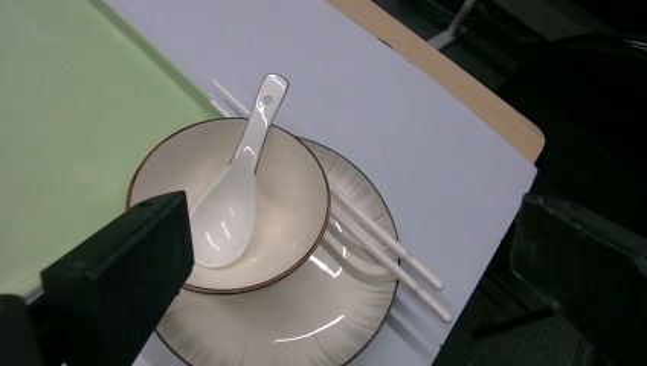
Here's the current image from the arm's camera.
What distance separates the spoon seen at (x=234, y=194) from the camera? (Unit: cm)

22.8 centimeters

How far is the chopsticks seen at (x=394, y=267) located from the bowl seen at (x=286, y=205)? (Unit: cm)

9.1 centimeters

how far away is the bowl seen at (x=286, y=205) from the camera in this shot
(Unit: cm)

24.9 centimeters

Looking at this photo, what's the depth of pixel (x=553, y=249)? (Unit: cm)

7.6 centimeters

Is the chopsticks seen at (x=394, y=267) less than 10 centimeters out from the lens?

no

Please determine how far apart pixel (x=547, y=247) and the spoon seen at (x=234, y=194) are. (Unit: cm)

18.8 centimeters

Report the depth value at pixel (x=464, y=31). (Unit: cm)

162.1 centimeters

